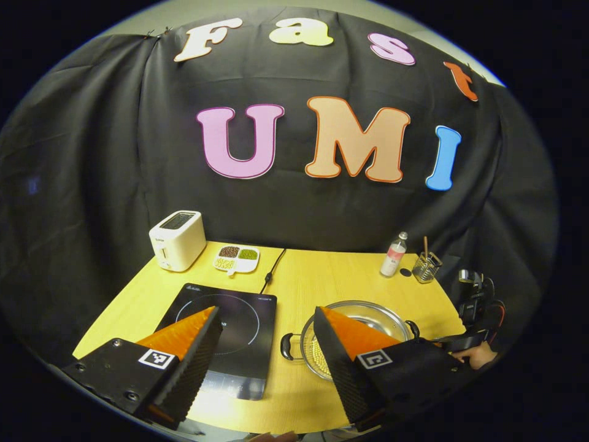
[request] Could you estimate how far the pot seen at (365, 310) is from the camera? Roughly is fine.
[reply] 41 centimetres
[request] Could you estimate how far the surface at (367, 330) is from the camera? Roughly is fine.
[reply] 10 centimetres
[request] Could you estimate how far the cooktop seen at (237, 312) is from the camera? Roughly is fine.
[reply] 39 centimetres
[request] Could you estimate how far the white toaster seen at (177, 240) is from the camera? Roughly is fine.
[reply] 52 centimetres
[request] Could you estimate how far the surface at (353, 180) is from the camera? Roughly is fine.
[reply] 63 centimetres
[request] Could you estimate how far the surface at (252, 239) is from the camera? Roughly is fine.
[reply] 77 centimetres
